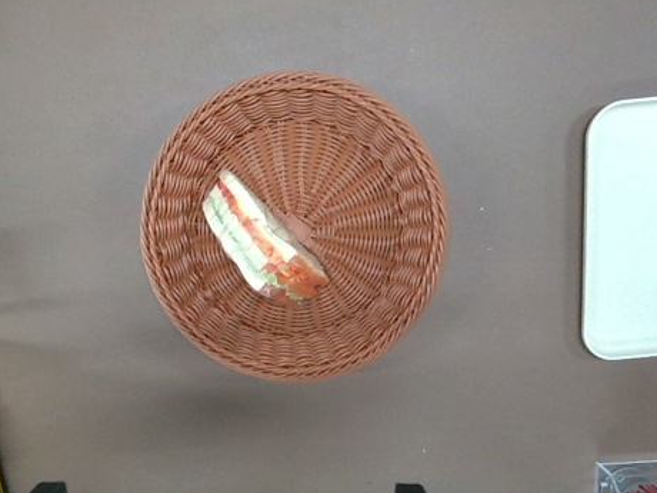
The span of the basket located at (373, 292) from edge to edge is 11.5 inches.
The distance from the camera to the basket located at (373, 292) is 22.9 inches.
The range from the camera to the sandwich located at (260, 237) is 18.8 inches.
